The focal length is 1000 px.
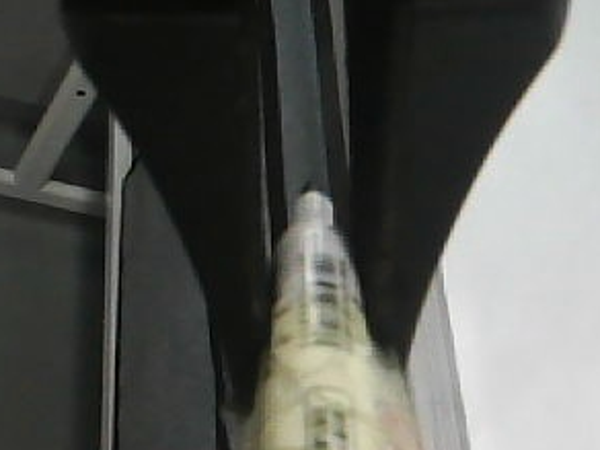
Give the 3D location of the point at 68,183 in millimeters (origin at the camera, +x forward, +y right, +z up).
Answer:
(1227, -278, 48)

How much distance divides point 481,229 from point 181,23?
0.923 feet

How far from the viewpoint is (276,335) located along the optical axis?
0.135m

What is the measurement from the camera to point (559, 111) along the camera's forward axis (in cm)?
38.9

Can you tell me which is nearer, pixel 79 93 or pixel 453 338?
pixel 453 338

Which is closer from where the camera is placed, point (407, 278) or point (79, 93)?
point (407, 278)

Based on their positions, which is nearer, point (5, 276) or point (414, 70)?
point (414, 70)

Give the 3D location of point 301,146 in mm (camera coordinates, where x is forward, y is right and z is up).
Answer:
(564, 1, 43)

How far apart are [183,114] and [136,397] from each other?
59.3 cm

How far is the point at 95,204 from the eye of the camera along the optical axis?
1.238 meters

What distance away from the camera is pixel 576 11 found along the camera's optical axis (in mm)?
406

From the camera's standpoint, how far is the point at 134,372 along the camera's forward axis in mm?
704

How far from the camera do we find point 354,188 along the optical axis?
14.2cm

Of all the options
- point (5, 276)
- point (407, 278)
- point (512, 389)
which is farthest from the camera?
point (5, 276)

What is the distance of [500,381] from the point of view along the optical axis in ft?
1.149

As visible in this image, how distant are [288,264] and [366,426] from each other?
3.5cm

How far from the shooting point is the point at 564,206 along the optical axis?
37.0 cm

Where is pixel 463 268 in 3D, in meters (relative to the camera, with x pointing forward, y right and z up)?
(0.378, 0.062, -0.016)

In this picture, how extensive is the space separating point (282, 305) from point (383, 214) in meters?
0.020

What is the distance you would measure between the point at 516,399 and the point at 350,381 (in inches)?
9.22

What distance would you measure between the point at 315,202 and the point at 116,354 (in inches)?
23.98

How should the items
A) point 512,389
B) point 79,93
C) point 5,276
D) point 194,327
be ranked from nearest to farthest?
point 512,389, point 194,327, point 79,93, point 5,276

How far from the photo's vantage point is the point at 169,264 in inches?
26.75
